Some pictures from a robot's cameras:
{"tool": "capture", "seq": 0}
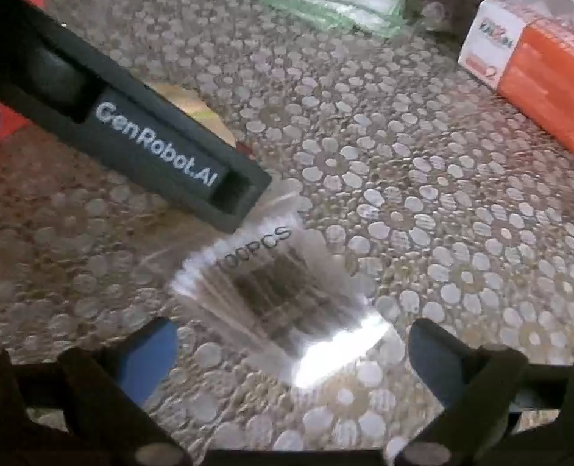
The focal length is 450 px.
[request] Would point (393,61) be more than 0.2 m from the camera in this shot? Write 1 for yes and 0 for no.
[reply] 1
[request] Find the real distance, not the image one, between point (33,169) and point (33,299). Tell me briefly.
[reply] It comes to 0.086 m.
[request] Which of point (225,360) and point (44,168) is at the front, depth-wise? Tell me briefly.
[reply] I'd say point (225,360).
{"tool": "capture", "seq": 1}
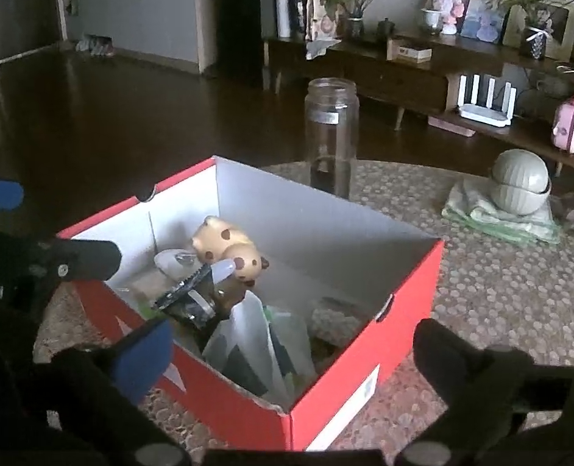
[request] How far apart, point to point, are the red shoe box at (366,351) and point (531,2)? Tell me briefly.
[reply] Roughly 1.932 m.
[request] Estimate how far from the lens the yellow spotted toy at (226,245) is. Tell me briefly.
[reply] About 0.436 m from the camera.
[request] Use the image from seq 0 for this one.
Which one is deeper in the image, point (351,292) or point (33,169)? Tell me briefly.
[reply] Point (33,169) is further away.
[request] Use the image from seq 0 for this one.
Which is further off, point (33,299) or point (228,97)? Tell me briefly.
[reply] I think point (228,97).
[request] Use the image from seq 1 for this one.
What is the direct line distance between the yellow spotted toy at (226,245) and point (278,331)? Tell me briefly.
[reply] The distance is about 0.121 m.
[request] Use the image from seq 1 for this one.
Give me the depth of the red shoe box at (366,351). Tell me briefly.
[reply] 0.304 m from the camera.
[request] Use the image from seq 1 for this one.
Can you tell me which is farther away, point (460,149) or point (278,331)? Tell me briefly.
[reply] Looks like point (460,149).
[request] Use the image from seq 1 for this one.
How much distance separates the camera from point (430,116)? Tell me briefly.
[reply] 1.931 m, roughly.
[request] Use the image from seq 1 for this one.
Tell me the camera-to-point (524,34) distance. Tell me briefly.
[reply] Close to 1.562 m.
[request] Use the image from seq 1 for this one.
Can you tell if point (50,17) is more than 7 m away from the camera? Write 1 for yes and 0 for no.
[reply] 0
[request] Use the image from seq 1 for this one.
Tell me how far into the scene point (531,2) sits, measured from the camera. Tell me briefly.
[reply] 1.567 m or so.
